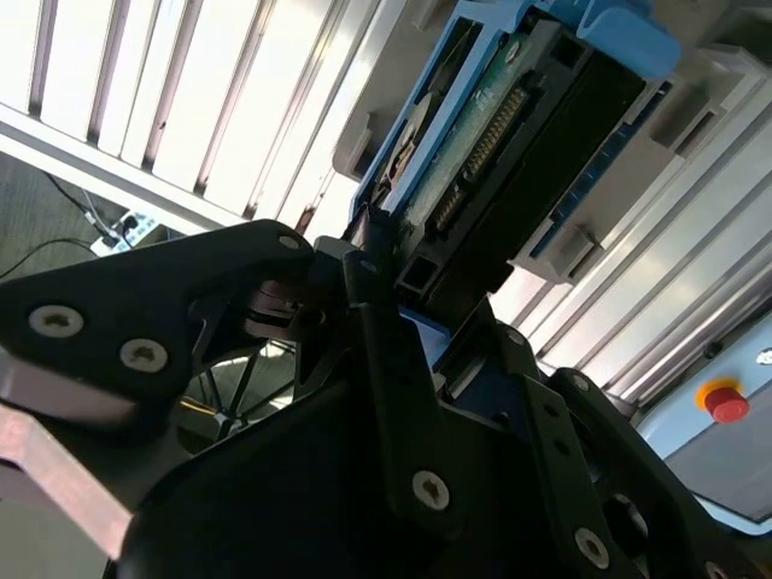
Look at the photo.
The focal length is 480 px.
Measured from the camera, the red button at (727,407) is 39 cm away.
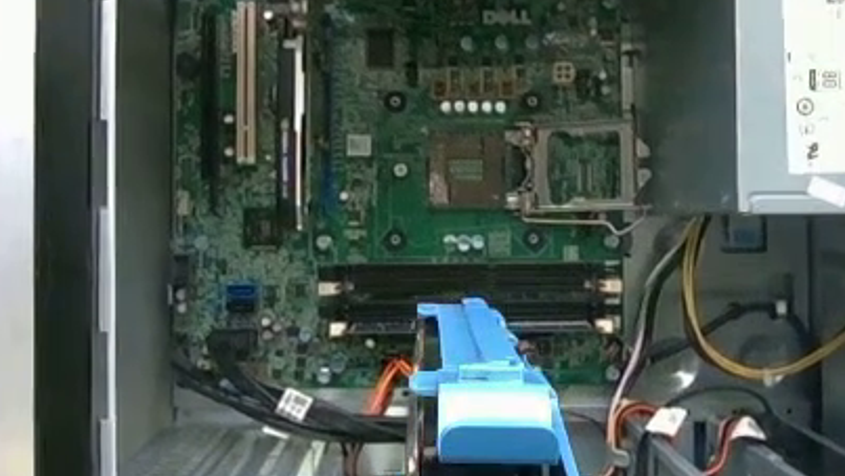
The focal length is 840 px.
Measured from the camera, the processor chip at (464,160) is 45 cm away.
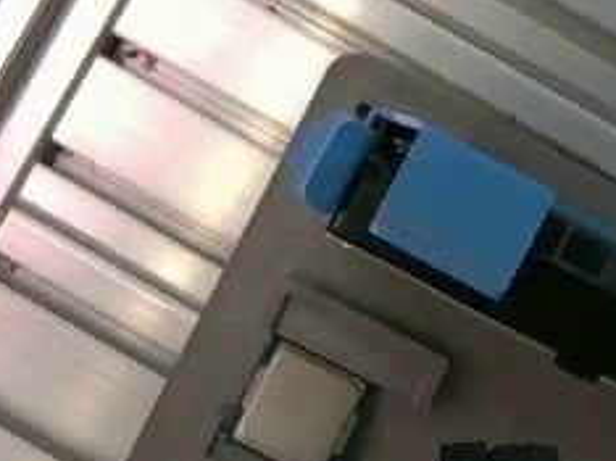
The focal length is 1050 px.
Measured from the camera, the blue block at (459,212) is 18 cm away.
